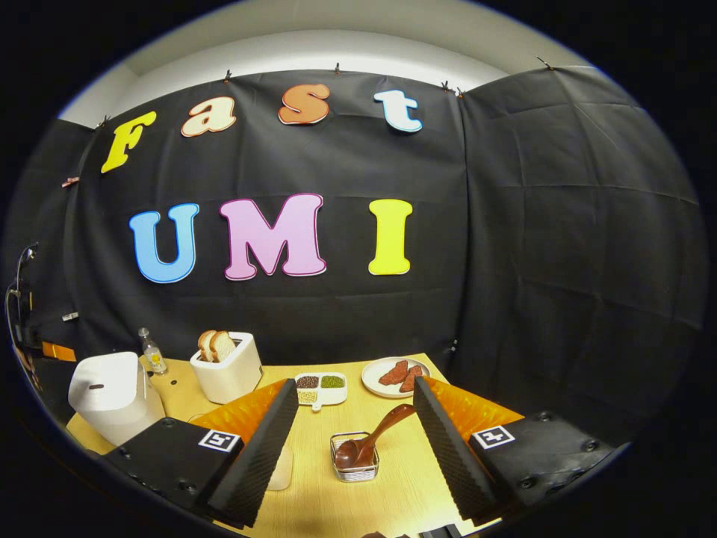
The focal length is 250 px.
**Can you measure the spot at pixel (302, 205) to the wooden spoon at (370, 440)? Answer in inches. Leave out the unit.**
30.2

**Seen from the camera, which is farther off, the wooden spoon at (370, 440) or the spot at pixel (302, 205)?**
spot at pixel (302, 205)

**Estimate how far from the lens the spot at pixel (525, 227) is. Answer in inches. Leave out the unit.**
28.1

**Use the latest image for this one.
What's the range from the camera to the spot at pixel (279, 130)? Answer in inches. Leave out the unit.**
28.0

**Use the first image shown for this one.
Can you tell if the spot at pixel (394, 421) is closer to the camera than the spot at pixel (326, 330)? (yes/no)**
Yes.

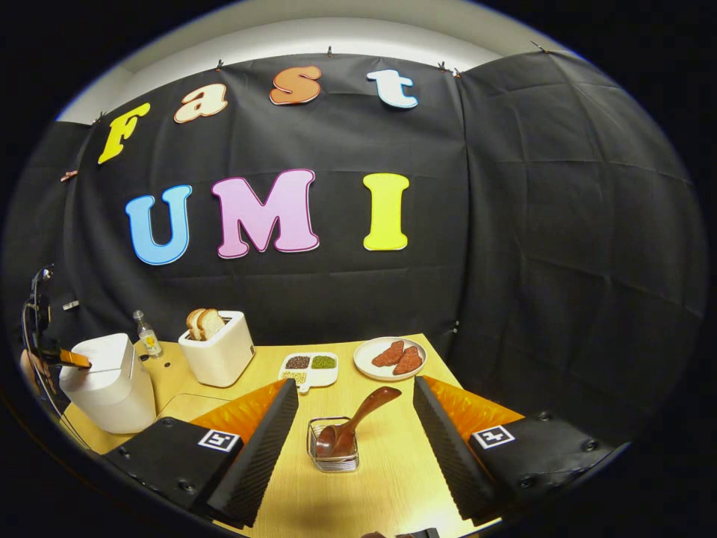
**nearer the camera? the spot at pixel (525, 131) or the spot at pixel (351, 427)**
spot at pixel (351, 427)

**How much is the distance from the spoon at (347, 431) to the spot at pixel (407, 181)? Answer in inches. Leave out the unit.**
33.4

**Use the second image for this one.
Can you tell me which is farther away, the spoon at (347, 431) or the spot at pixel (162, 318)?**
spot at pixel (162, 318)

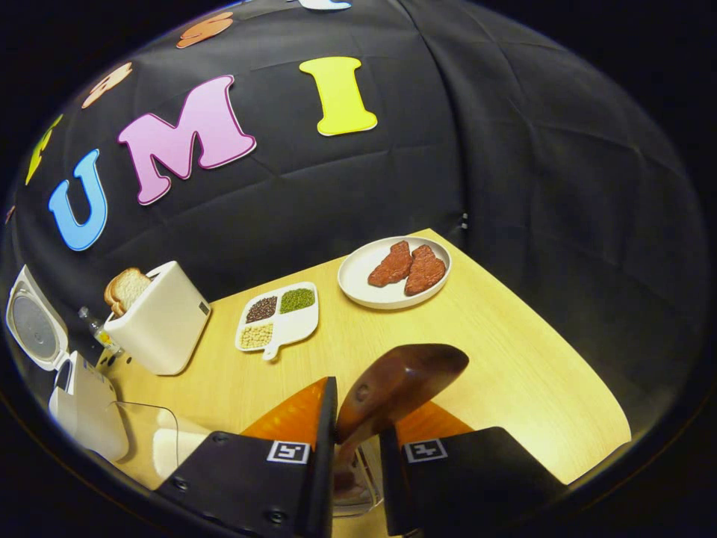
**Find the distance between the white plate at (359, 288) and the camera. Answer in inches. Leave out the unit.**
15.8

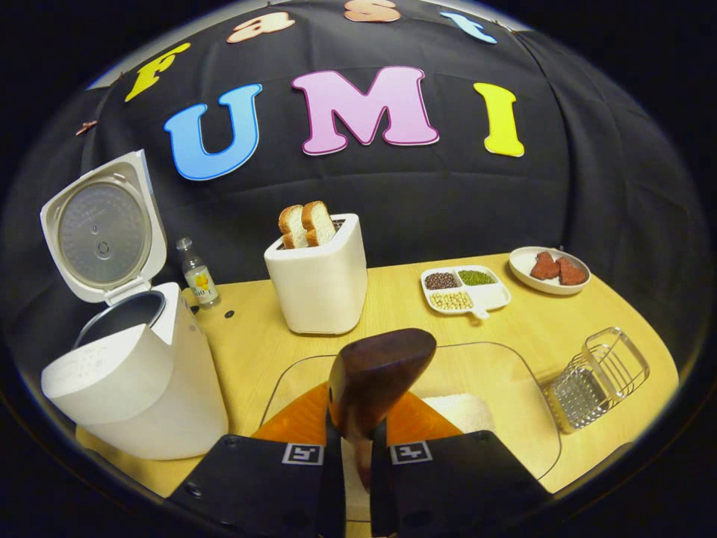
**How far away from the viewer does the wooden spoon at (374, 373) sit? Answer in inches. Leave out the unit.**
2.6

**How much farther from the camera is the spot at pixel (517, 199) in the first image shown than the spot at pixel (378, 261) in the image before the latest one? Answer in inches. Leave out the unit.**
11.0

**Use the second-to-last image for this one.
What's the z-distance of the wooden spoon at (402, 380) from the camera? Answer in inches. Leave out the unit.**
2.7

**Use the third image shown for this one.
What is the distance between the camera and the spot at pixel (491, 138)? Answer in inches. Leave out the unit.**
20.0

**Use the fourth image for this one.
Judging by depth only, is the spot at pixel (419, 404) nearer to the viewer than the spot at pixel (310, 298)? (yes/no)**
Yes.

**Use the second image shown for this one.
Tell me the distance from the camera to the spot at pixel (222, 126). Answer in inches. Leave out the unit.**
24.1

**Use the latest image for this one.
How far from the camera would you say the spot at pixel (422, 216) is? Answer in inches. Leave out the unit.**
24.5

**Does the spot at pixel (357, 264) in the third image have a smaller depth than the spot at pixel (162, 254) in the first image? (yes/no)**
Yes.

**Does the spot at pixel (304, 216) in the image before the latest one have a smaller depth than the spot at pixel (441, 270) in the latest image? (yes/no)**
No.

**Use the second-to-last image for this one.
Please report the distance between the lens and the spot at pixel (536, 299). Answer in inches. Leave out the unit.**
23.9

